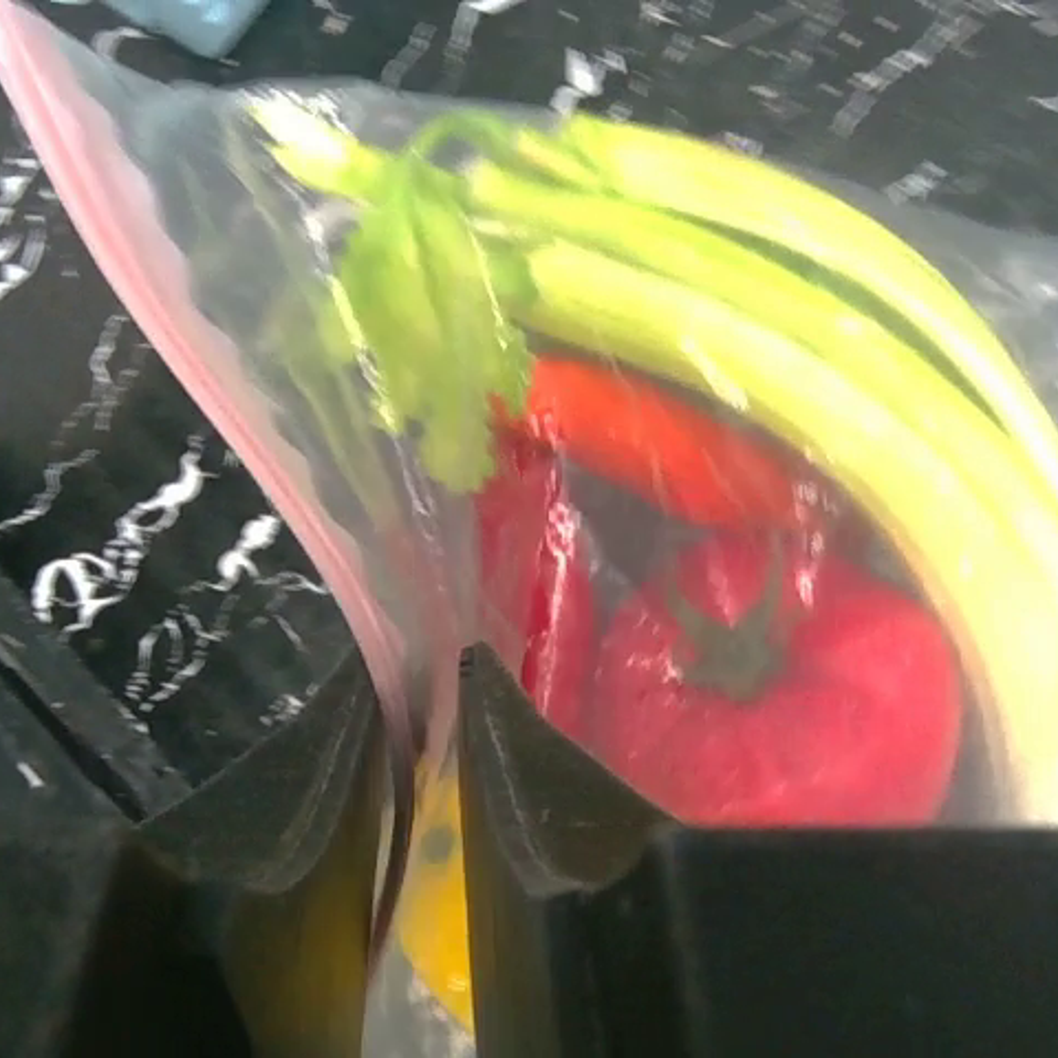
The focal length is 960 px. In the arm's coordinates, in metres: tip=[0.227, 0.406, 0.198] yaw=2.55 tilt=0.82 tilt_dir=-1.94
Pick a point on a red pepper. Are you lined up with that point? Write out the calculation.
Red pepper: at (799, 686)
Spot straight below the gripper: (544, 554)
Offset right in the image ≈ 0.075 m
Offset up in the image ≈ -0.031 m
Image right, in the arm's axes = (cos(yaw), sin(yaw)) = (cos(2.55), sin(2.55)) = (-0.830, 0.558)
Image up, in the arm's axes = (-sin(yaw), cos(yaw)) = (-0.558, -0.830)
Move = offset right × image right + offset up × image up = 0.075 × (-0.830, 0.558) + (-0.031) × (-0.558, -0.830) = (-0.045, 0.068) m
Goal = tip + move = (0.227, 0.406) + (-0.045, 0.068) = (0.182, 0.474) m
Length of the move = √((-0.045)² + 0.068²) = 0.082 m
Lined up (within 0.02 m)? 0.082 ≥ 0.02, so no
